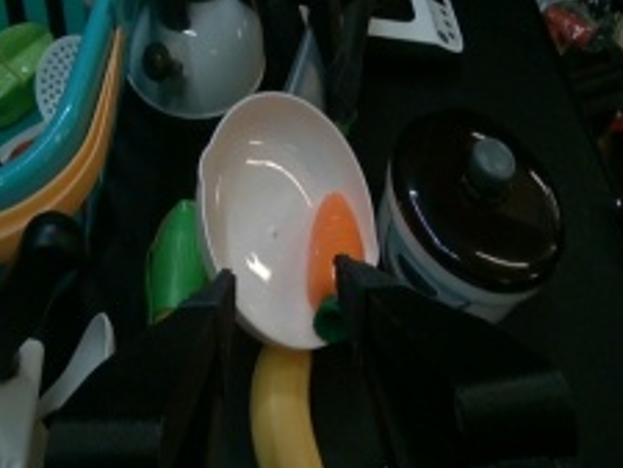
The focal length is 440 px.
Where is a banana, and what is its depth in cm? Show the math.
Location: (289, 438)
Edge pixels: (252, 449), (313, 441)
Size in the image = √((313 - 252)² + (449 - 441)²) = 62 px
True size ≈ 3.4 cm
Depth = focal length · true size / size in the image = 440 · 3.4 / 62 = 24.1 cm
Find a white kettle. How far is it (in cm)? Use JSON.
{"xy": [200, 56], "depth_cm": 33.1}
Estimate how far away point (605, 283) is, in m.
0.344
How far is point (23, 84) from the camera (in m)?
0.315
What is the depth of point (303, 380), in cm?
24.5
